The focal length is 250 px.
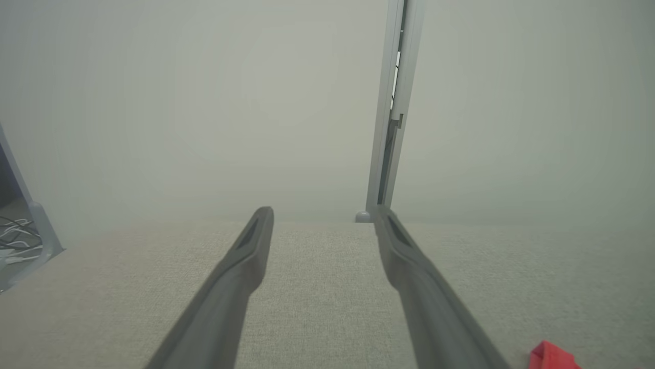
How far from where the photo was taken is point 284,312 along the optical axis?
0.773ft

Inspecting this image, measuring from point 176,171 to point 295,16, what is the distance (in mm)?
467

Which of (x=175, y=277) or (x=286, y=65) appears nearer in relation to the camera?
(x=175, y=277)

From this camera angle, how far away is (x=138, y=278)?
10.80 inches

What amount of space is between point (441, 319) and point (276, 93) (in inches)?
23.26

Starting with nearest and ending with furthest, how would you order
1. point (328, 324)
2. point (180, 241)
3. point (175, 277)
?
point (328, 324) < point (175, 277) < point (180, 241)

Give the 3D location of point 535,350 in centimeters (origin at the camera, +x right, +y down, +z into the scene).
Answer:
(16.8, 12.6, 19.5)

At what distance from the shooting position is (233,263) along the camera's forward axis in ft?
0.245

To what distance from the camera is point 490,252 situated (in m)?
0.338

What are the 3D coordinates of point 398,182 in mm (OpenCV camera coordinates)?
(191, -34, 677)

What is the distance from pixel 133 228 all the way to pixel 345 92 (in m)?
0.487

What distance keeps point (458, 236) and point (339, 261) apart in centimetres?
20.0

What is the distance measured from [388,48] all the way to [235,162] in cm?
44.5

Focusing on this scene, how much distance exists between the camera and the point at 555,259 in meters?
0.330

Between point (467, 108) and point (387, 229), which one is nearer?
point (387, 229)

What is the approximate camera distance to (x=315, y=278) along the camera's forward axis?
0.916 feet

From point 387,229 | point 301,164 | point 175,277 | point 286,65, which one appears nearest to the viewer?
point 387,229

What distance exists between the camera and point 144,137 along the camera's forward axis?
604mm

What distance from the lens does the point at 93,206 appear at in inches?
26.74

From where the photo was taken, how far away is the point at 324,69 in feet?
1.813

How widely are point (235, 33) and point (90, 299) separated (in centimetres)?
52.5

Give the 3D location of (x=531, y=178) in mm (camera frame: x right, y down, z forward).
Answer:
(553, -45, 667)

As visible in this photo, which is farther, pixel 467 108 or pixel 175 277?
pixel 467 108
